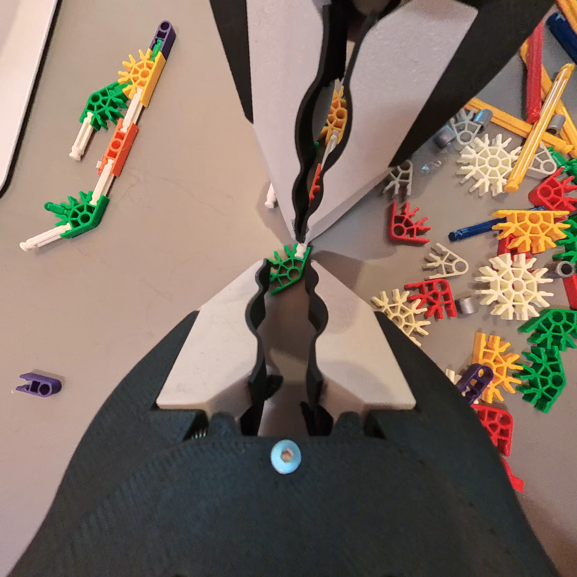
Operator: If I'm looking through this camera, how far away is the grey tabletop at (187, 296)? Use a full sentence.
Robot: Seen from the camera, the grey tabletop at (187, 296) lies at a depth of 15.6 centimetres.
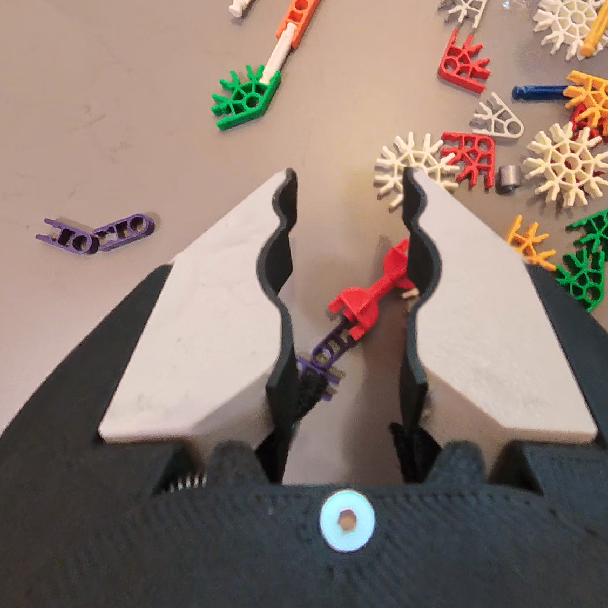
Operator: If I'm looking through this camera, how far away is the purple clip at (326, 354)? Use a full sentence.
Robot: Seen from the camera, the purple clip at (326, 354) lies at a depth of 19.1 centimetres.
